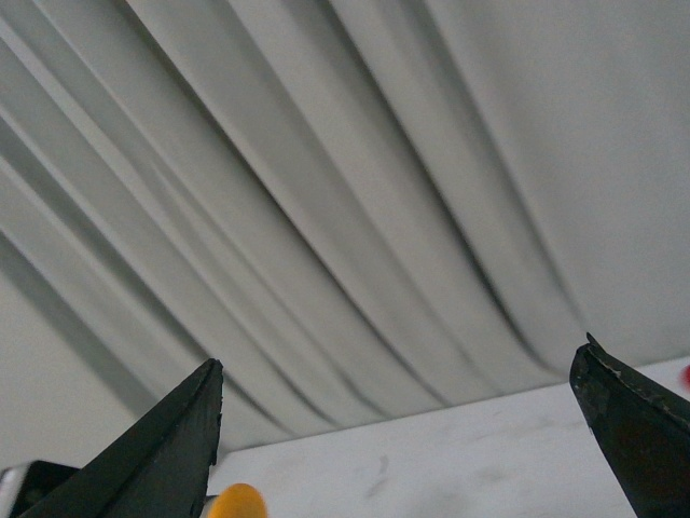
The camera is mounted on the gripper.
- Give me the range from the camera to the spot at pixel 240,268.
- Around 60.1 centimetres.
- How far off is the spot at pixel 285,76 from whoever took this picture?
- Around 41.9 centimetres.
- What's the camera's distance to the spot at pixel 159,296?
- Around 70.5 centimetres.
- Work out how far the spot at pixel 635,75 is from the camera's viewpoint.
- Around 32.2 centimetres.
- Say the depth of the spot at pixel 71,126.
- Around 58.0 centimetres.
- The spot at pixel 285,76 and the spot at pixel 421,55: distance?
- Around 13.4 centimetres.
